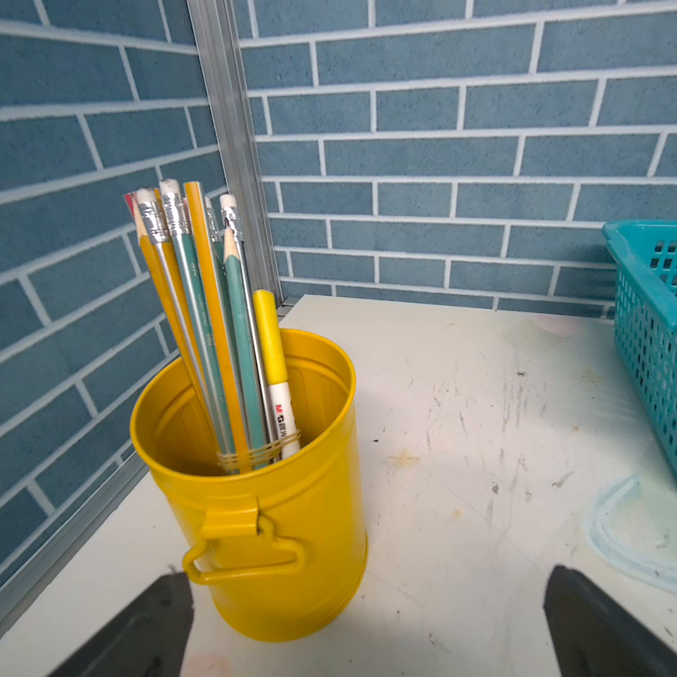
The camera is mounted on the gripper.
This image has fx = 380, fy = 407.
Q: Fingertips to the yellow pencil cup at 272,525: how far? I need it in mm. Digits only.
A: 53
